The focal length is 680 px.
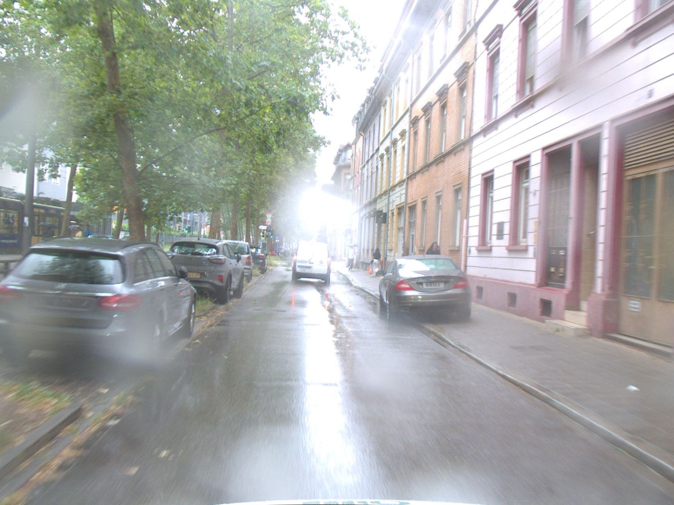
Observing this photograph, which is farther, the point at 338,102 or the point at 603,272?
the point at 338,102

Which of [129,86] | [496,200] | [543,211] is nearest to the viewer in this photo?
[543,211]

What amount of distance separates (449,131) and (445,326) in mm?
11621

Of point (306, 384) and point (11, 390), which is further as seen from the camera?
point (306, 384)

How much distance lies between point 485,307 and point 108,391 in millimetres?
12185

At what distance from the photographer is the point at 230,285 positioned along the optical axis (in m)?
16.7

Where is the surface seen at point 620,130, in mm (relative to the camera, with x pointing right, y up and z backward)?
(4674, 1926, -11315)

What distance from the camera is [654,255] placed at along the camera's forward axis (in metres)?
10.2

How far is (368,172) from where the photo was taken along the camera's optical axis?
168 feet

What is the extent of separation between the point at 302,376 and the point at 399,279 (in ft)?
21.9

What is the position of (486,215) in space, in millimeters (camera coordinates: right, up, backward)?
(4214, 995, -19292)

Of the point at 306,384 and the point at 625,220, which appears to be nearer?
the point at 306,384

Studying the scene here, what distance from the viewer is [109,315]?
7201 mm

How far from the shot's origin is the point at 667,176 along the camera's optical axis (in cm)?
1150

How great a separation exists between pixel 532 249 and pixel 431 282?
2488 millimetres

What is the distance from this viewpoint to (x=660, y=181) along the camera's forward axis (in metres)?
10.2

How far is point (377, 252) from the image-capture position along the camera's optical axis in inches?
1551

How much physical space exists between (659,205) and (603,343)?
7.11 feet

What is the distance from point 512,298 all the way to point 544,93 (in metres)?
4.55

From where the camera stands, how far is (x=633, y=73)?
35.6 ft

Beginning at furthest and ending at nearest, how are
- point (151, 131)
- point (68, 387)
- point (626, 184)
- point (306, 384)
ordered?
1. point (151, 131)
2. point (626, 184)
3. point (306, 384)
4. point (68, 387)

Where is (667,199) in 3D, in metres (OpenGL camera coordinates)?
(5.51, 0.84, -11.47)

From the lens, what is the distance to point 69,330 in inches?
283
